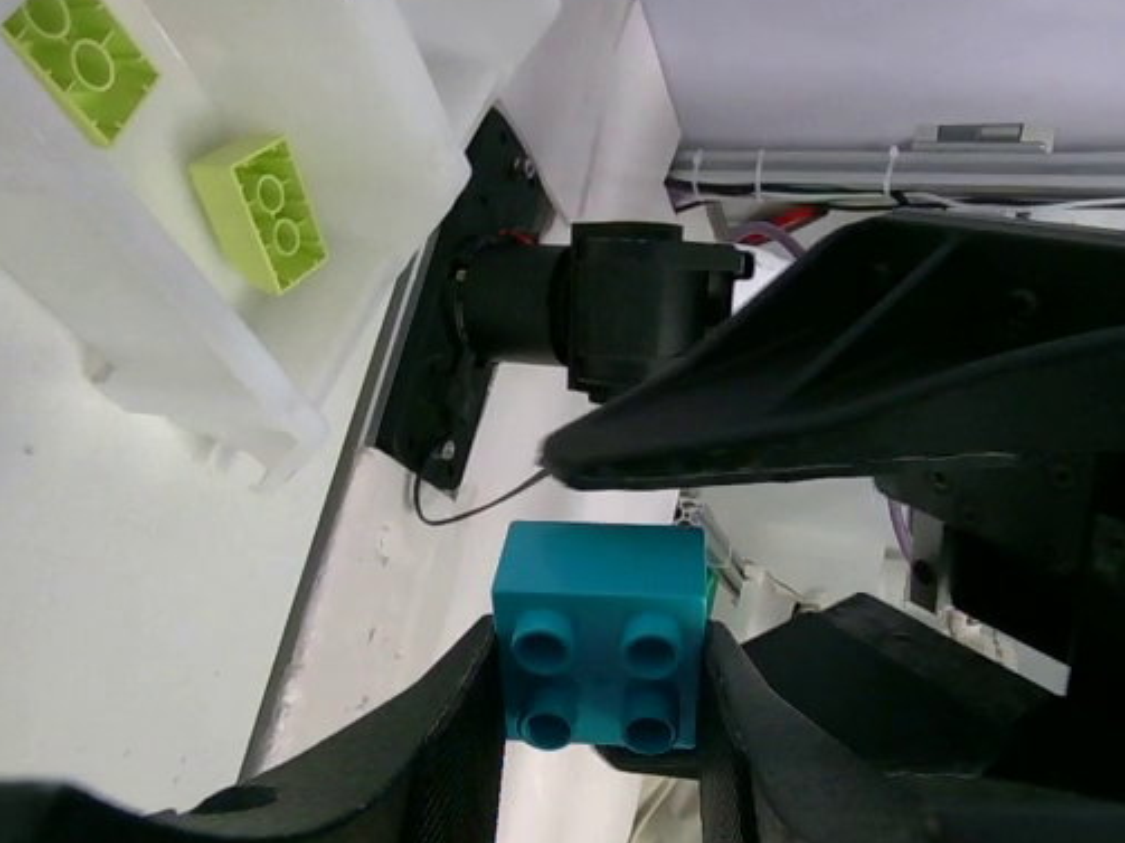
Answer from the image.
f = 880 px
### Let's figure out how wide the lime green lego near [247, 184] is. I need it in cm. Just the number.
3.7

